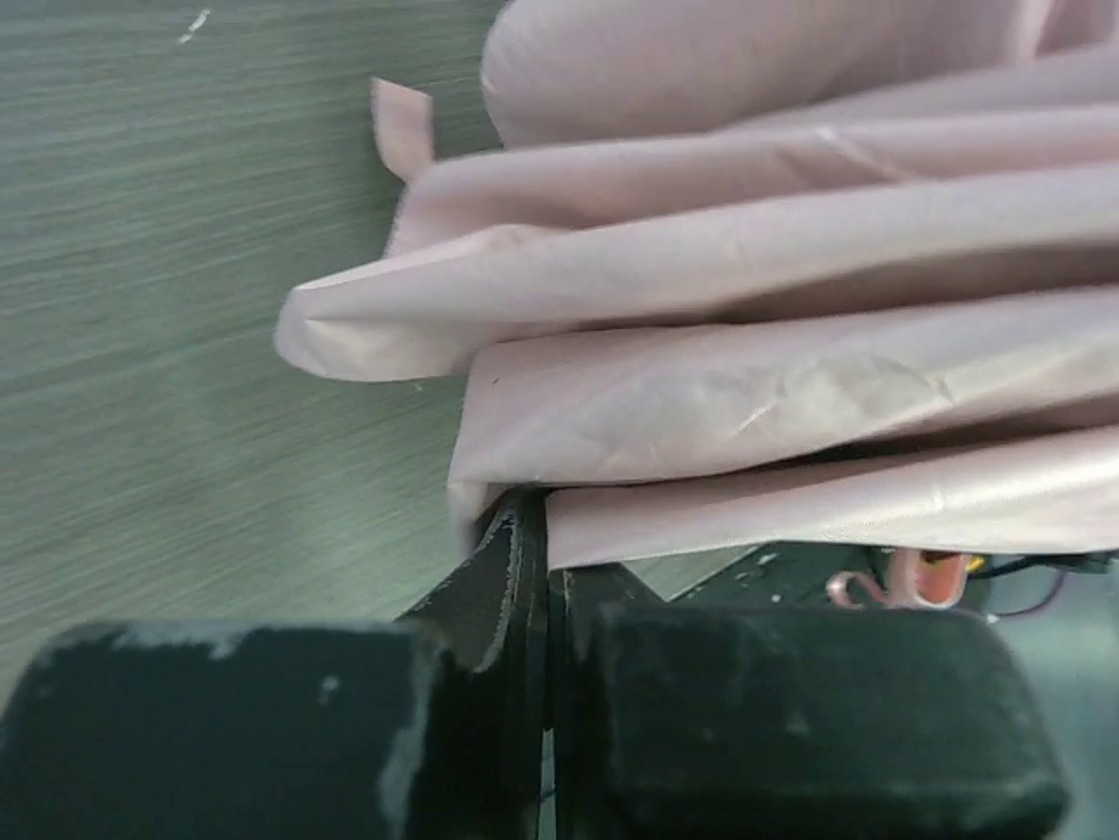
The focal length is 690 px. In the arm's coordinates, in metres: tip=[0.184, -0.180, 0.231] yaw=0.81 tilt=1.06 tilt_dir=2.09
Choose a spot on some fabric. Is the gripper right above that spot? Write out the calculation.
Fabric: pixel (775, 275)
Where the gripper would land: (546, 507)
Error right in the image ≈ 0.008 m
Error up in the image ≈ 0.035 m
Image right, in the arm's axes = (cos(yaw), sin(yaw)) = (cos(0.81), sin(0.81)) = (0.689, 0.724)
Image up, in the arm's axes = (-sin(yaw), cos(yaw)) = (-0.724, 0.689)
Move = error right × image right + error up × image up = 0.008 × (0.689, 0.724) + 0.035 × (-0.724, 0.689) = (-0.020, 0.030) m
Goal = tip + move = (0.184, -0.180) + (-0.020, 0.030) = (0.164, -0.150) m
Length of the move = √((-0.020)² + 0.030²) = 0.036 m
Lined up (within 0.02 m)? 0.036 ≥ 0.02, so no
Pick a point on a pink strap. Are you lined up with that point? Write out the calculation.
Pink strap: pixel (403, 109)
Where the gripper would land: (546, 507)
Error right in the image ≈ 0.018 m (measured parallel to the ground, though from here the point appears left of the landing spot)
Error up in the image ≈ 0.210 m
Image right, in the arm's axes = (cos(yaw), sin(yaw)) = (cos(0.81), sin(0.81)) = (0.689, 0.724)
Image up, in the arm's axes = (-sin(yaw), cos(yaw)) = (-0.724, 0.689)
Move = error right × image right + error up × image up = 0.018 × (0.689, 0.724) + 0.210 × (-0.724, 0.689) = (-0.140, 0.158) m
Goal = tip + move = (0.184, -0.180) + (-0.140, 0.158) = (0.044, -0.022) m
Length of the move = √((-0.140)² + 0.158²) = 0.211 m
Lined up (within 0.02 m)? 0.211 ≥ 0.02, so no
